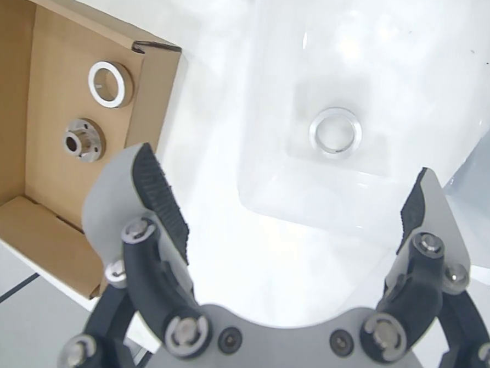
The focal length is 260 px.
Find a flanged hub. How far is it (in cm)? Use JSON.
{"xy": [84, 140], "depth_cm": 30.6}
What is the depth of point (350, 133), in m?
0.251
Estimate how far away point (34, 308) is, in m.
0.580
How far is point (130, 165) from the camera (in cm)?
8.6
